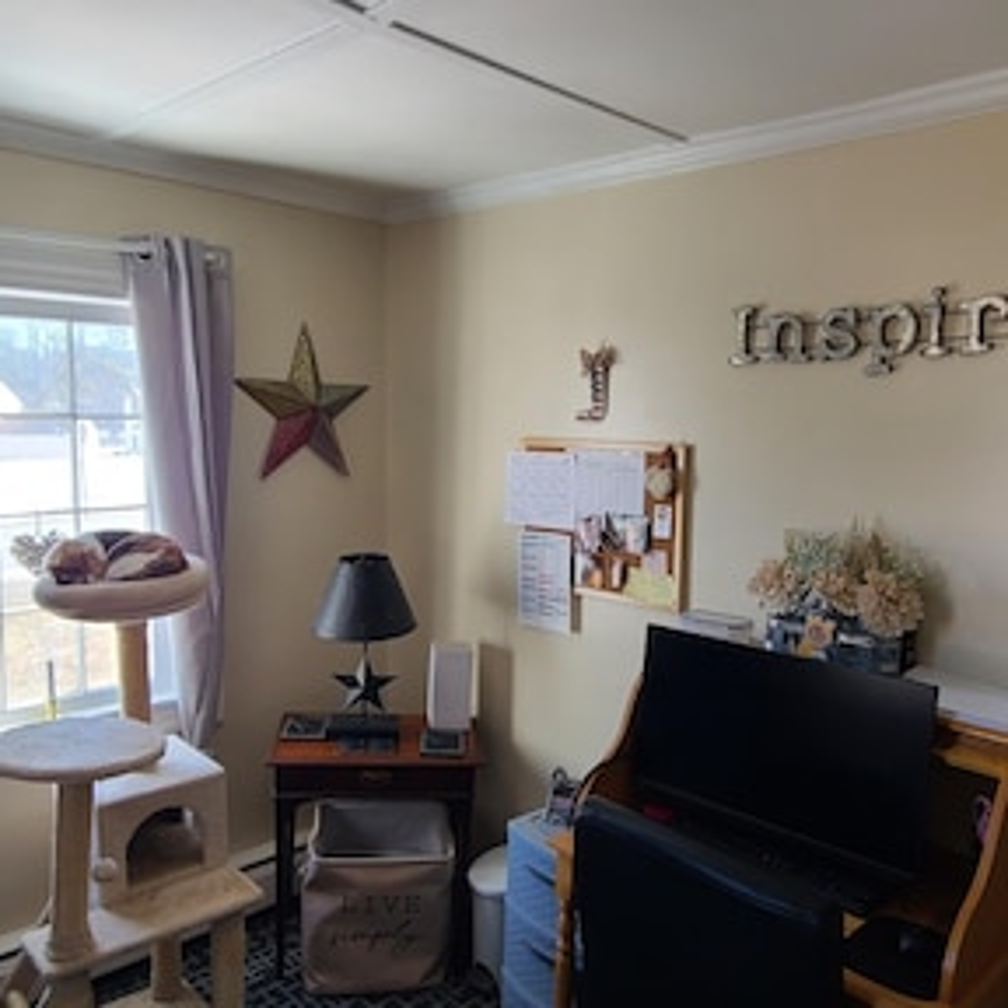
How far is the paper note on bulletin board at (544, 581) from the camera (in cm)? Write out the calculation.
Endpoints: (545, 530), (544, 630)
Physical size ≈ 28.2 cm
Apparent size = √((545 − 544)² + (630 − 530)²) = 100 px
Focal length ≈ 910 px
Depth = focal length × physical size ÷ apparent size = 910 × 28.2 ÷ 100 = 256.6 cm
